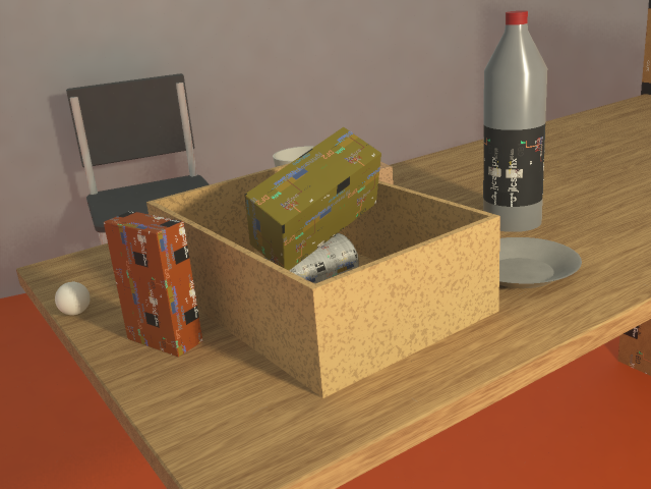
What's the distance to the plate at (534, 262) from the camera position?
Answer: Roughly 0.959 meters from the viewpoint.
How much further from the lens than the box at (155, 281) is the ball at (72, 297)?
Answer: Estimated 0.123 meters.
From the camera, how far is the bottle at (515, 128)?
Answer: 1.015 meters from the camera.
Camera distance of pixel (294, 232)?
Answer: Around 0.818 meters.
